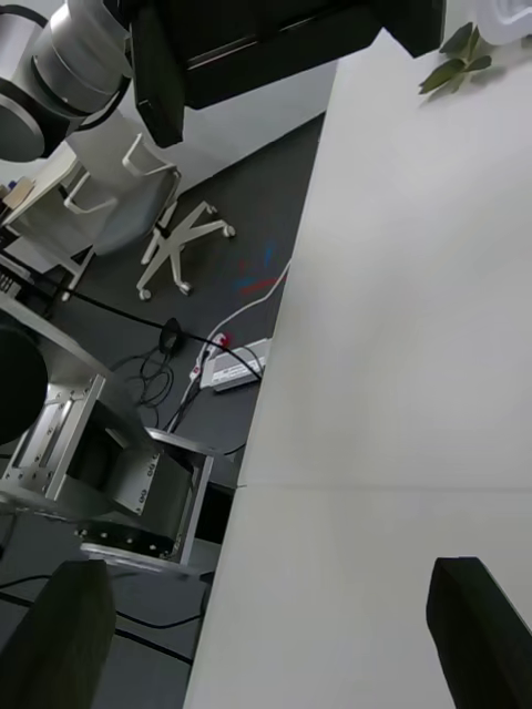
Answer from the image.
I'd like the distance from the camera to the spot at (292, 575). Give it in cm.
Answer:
32.3 cm
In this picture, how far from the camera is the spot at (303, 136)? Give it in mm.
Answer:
2490 mm
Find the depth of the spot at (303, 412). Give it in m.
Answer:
0.401 m
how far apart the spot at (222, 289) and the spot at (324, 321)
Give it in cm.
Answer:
172.0 cm
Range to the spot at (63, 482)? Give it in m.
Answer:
0.422 m
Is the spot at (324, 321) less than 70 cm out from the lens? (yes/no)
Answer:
yes
